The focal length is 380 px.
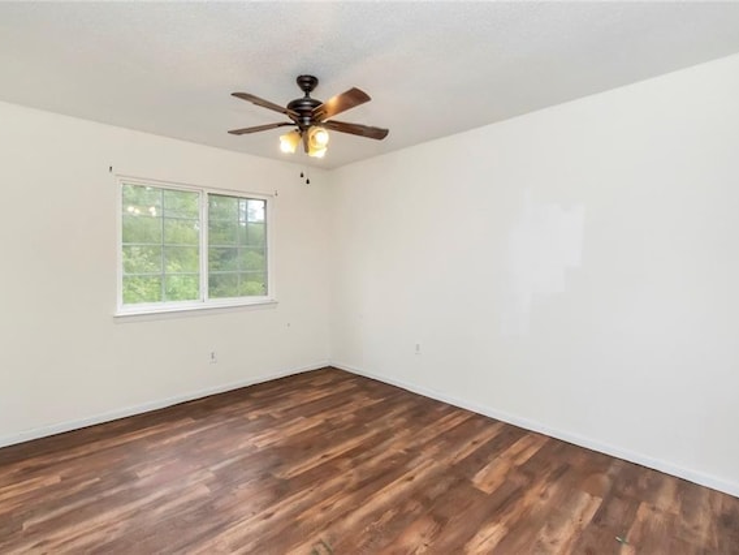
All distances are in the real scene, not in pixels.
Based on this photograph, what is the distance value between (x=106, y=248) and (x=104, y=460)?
1.76 metres

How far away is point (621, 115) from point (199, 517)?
3752 mm

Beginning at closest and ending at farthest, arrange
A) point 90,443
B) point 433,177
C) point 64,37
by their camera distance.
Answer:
point 64,37 → point 90,443 → point 433,177

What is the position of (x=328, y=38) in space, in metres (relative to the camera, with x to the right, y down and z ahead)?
(-0.22, -1.28, 2.04)

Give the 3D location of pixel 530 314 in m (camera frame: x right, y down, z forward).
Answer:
(1.36, 0.31, 3.24)

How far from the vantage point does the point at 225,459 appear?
273 centimetres

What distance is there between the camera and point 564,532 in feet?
6.66

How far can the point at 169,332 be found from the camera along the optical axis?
3738mm

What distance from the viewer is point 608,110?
9.14 feet

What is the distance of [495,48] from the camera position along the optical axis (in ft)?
7.19

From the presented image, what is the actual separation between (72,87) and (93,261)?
1.39 m

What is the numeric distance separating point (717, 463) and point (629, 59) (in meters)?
2.56

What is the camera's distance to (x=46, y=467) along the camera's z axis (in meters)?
2.60

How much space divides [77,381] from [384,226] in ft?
10.8

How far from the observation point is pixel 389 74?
8.07 ft

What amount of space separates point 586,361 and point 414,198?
2.22m

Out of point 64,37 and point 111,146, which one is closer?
point 64,37

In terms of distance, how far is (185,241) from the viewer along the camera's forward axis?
12.9 ft

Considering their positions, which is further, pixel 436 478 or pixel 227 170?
pixel 227 170

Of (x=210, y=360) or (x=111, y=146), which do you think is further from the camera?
(x=210, y=360)

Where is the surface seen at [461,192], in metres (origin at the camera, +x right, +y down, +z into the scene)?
(0.88, -0.82, 3.68)

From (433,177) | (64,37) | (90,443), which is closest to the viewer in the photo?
(64,37)

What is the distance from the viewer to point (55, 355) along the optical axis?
310 cm
